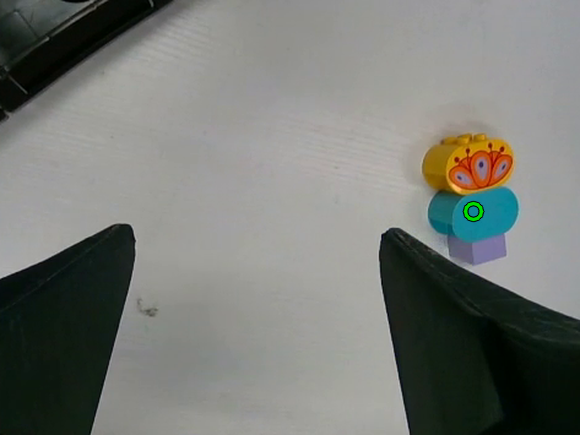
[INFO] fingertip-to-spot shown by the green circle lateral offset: Right: 0.160m
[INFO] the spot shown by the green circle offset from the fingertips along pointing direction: 0.133m
